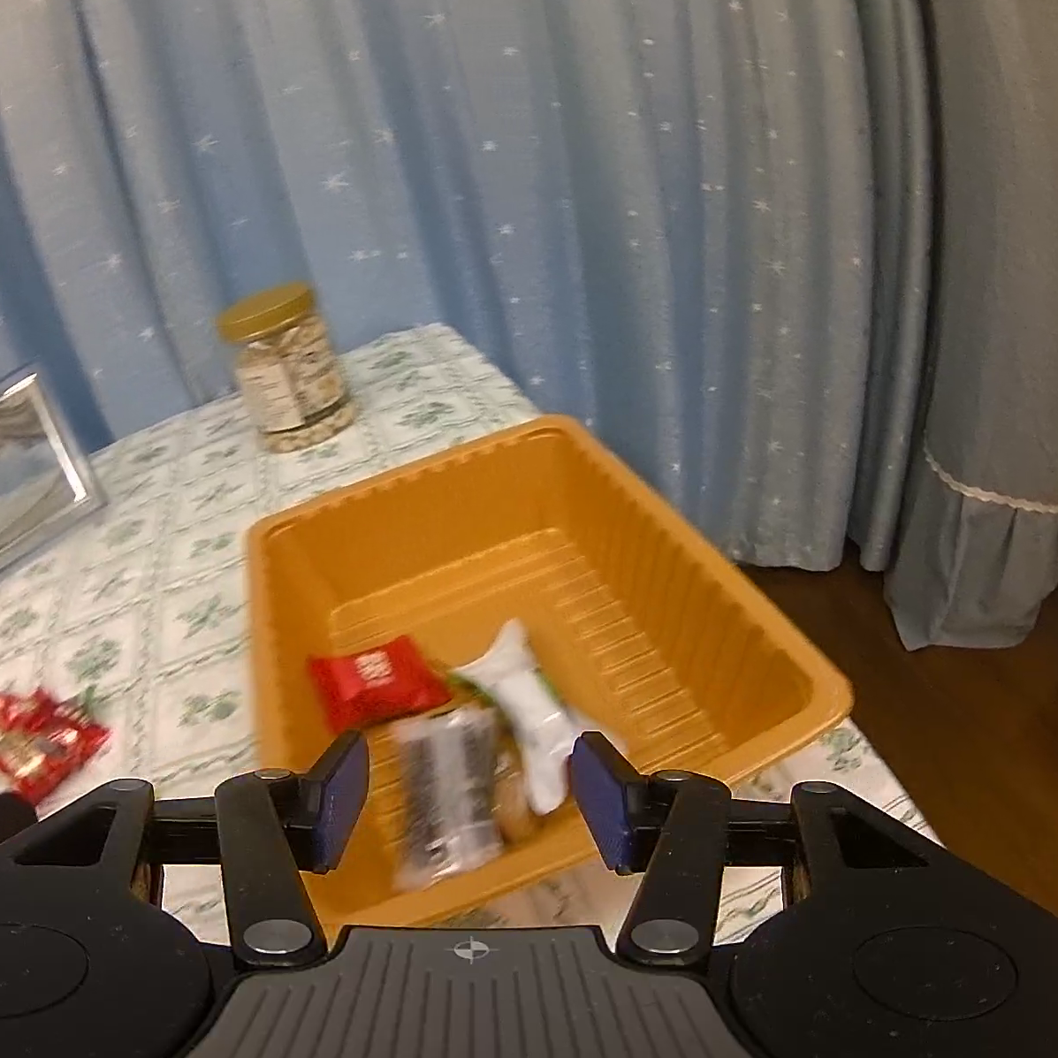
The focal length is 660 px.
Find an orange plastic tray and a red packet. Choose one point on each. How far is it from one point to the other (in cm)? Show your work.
Orange plastic tray: pixel (764, 631), depth ≈ 24.1 cm
Red packet: pixel (376, 680), depth ≈ 32.1 cm
Gap in the image plane ≈ 16.4 cm
Depth gap = 32.1 - 24.1 = 8.0 cm
Straight-line distance = √(gap in the image plane² + depth gap²) = √(16.4² + 8.0²) = 18.2 cm
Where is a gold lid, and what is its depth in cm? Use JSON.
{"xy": [268, 312], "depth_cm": 52.0}
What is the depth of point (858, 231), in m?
0.854
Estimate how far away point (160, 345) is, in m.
0.720
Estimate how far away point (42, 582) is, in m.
0.521
